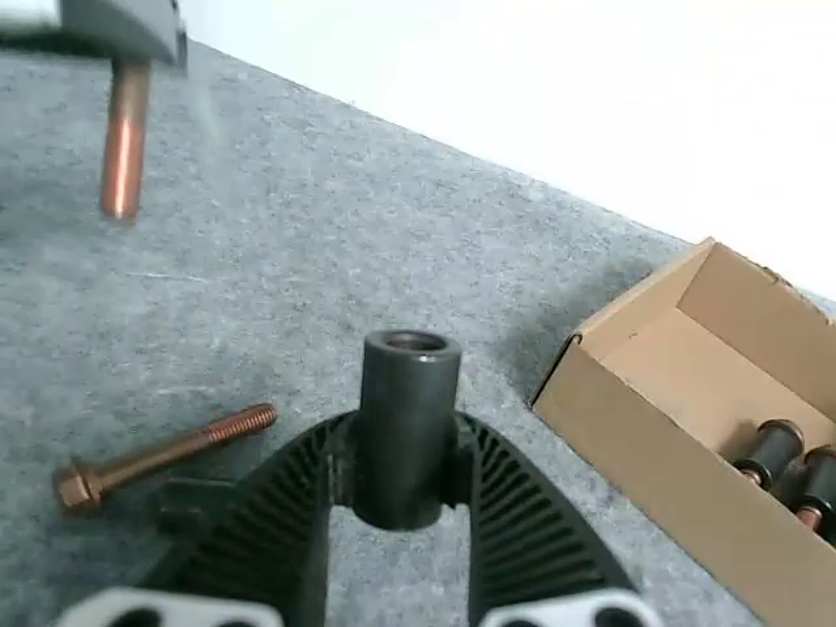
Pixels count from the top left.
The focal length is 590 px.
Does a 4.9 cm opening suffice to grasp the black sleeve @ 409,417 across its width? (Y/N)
Y.

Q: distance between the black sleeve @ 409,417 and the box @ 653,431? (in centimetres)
15.4 cm.

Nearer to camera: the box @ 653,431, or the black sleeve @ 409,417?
The black sleeve.

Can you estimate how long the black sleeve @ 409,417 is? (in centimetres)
3.8 cm.

